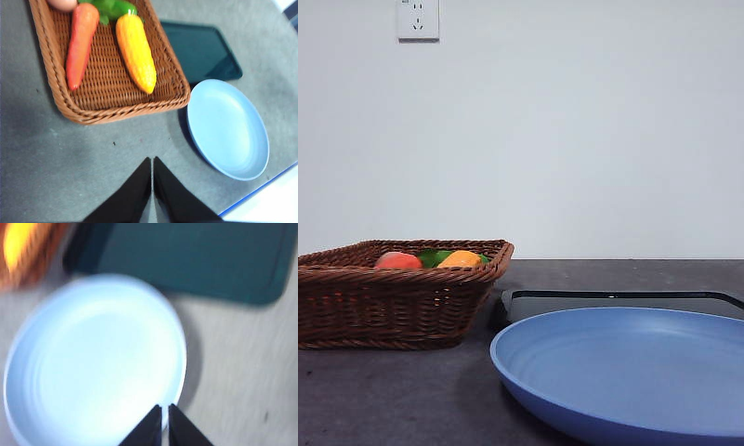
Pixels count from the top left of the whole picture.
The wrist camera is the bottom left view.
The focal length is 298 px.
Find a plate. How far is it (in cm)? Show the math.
Location: (95, 372)
Edges: (9, 426), (172, 307)
Span in pixels = √((172 − 9)² + (426 − 307)²) = 202 px
Physical span ≈ 20.2 cm
Depth = focal length × physical span / span in pixels = 298 × 20.2 / 202 = 29.8 cm
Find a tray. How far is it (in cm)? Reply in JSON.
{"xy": [198, 243], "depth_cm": 33.2}
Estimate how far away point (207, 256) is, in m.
0.324
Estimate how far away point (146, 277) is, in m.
0.336
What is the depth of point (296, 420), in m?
0.254
